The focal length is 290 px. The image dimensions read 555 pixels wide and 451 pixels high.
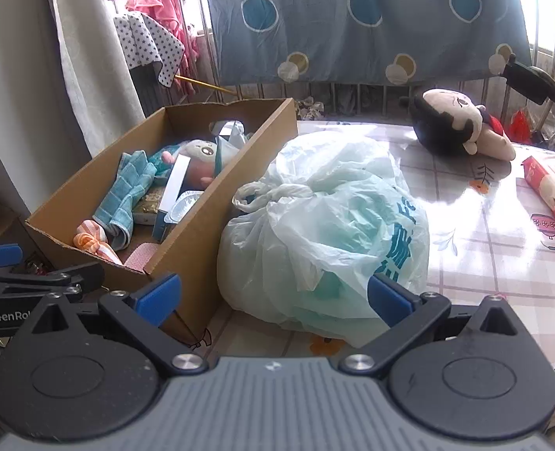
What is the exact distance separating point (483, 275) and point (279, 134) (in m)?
0.336

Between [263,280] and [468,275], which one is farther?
[468,275]

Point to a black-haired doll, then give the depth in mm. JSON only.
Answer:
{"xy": [461, 125], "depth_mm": 387}

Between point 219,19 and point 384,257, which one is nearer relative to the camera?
point 384,257

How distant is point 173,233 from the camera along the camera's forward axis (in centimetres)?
23.2

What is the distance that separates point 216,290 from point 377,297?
0.211 metres

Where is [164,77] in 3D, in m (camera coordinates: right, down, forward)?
(-0.513, -0.666, 1.142)

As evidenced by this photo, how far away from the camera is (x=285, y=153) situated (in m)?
0.275

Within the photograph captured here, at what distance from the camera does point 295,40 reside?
4.340 ft

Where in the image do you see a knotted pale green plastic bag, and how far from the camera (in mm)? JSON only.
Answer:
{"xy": [332, 227], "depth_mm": 196}

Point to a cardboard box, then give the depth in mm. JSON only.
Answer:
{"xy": [191, 243], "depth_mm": 246}

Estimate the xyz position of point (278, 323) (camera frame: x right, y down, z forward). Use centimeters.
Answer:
(0.1, 9.0, 26.0)

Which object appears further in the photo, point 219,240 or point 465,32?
point 465,32

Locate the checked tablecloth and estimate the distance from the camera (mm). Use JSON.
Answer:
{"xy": [496, 251], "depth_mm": 309}

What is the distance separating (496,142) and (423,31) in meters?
1.096

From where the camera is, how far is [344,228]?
0.197 meters

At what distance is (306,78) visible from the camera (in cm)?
146.2

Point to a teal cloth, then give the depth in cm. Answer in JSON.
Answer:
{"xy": [128, 196], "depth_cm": 39.4}

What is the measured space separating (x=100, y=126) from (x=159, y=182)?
480 mm

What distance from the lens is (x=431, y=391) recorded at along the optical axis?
0.149 feet

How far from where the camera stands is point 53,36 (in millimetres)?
487

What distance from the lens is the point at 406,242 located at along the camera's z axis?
0.664 ft
